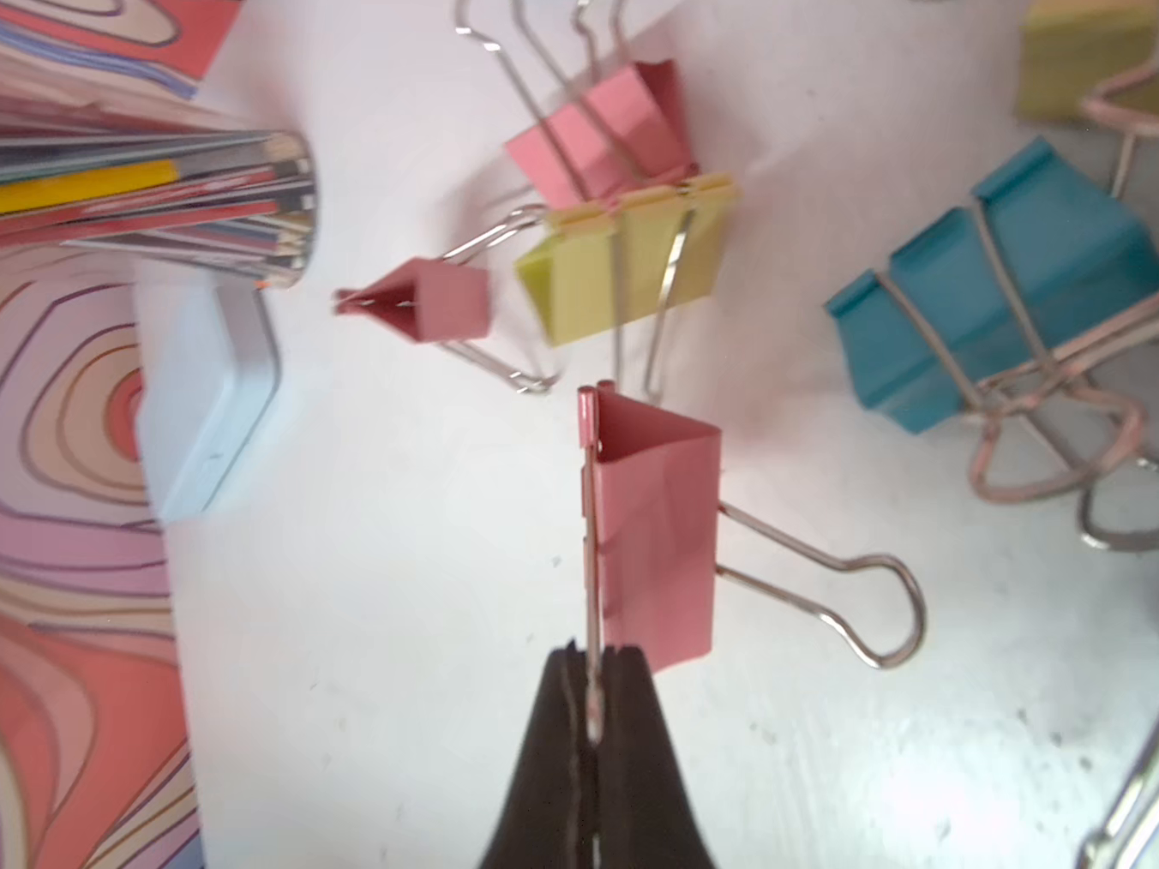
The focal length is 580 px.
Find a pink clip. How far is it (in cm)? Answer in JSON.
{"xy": [432, 302], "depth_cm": 18.7}
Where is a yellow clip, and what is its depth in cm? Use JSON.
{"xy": [563, 271], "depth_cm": 13.1}
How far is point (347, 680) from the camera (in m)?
0.298
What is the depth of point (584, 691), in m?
0.080
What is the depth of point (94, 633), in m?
0.505
